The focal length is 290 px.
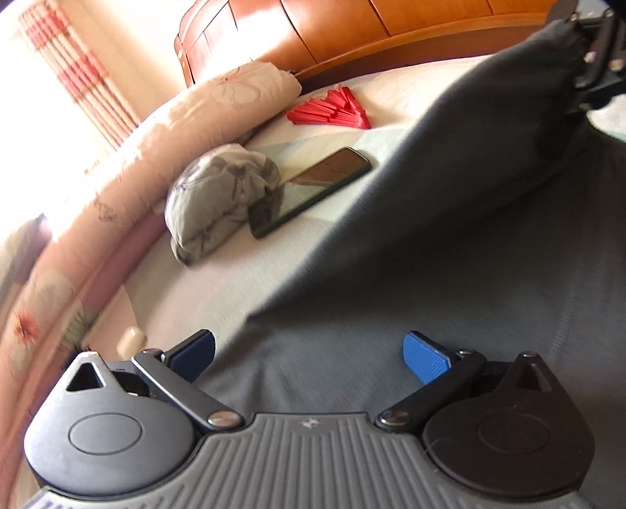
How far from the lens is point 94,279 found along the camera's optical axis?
50.1 cm

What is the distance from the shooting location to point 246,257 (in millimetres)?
321

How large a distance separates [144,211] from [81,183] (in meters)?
1.872

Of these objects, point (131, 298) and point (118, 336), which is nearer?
point (118, 336)

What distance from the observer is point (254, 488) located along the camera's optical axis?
0.039 meters

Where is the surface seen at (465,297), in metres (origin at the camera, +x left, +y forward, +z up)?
(-0.090, 0.151, -0.019)

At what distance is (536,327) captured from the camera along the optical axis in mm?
115

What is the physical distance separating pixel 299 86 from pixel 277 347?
0.713 m

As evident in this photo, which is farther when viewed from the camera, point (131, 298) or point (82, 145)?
point (82, 145)

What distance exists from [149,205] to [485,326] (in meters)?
0.615

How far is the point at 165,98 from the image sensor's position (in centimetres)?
178.4

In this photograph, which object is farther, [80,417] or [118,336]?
[118,336]

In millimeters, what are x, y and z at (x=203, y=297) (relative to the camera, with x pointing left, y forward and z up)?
(120, 315, -38)

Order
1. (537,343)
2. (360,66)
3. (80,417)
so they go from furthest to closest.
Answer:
(360,66) > (537,343) > (80,417)

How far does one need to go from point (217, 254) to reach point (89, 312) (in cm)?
41.3

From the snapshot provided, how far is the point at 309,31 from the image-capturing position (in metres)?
0.609

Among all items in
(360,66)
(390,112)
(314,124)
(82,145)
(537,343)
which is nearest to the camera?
(537,343)

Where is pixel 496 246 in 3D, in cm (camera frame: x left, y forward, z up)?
(-11.5, 15.3, 1.1)

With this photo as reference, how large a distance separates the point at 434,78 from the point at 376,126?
16.5 cm

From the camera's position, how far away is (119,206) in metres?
0.489

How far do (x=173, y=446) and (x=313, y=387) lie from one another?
0.443 feet

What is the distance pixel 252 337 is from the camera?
0.745ft

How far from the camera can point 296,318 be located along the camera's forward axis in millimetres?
214
